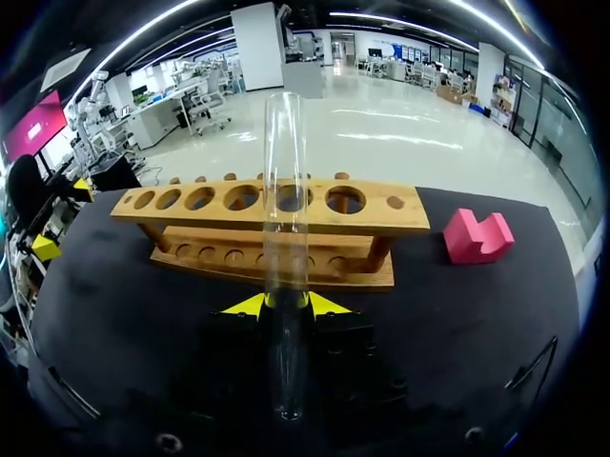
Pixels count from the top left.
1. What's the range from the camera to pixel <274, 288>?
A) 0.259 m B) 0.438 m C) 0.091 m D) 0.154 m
C)
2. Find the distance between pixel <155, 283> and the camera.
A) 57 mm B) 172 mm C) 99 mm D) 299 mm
B)
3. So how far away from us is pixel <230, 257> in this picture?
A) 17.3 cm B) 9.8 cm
A)
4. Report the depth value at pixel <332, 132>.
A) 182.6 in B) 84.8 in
B)
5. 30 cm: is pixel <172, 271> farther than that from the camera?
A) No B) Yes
A)
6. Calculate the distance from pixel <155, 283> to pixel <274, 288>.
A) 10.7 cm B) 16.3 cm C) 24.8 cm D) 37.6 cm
B)
